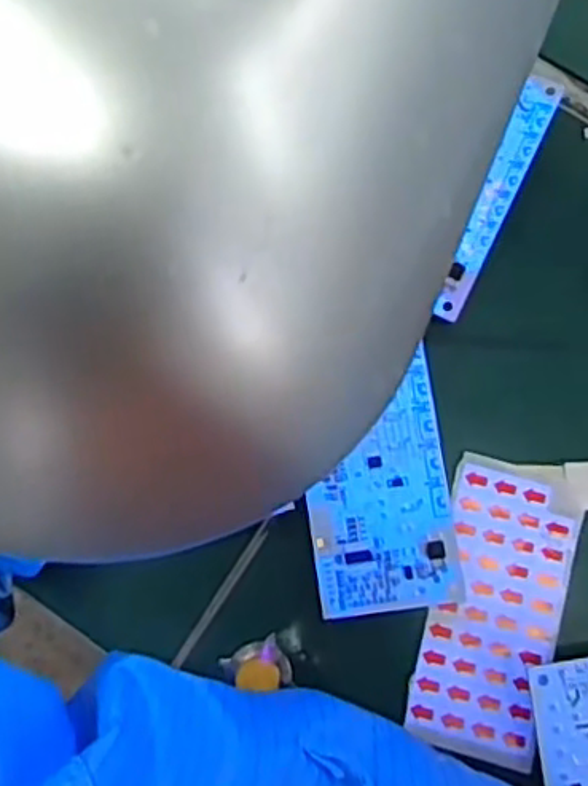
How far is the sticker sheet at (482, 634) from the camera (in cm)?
35.4
